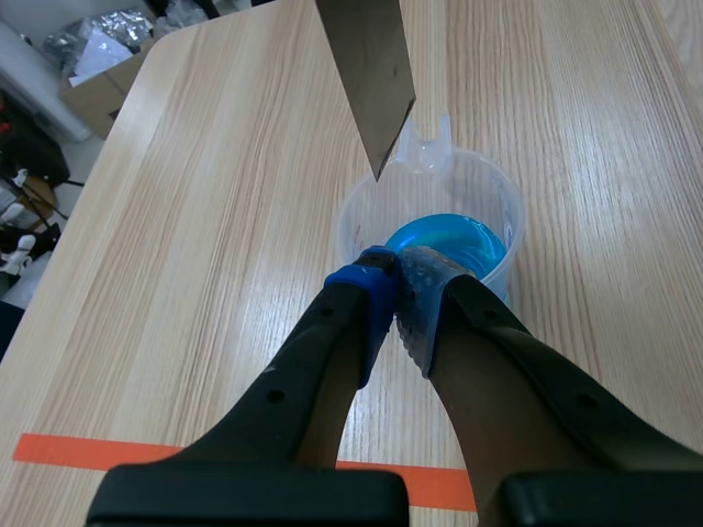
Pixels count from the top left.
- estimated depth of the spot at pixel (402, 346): 27.3 cm
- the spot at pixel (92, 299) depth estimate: 38.3 cm
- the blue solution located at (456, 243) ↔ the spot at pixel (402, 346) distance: 7.3 cm
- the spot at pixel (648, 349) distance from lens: 23.1 cm
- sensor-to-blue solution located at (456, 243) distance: 25.4 cm
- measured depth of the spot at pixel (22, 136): 170.1 cm
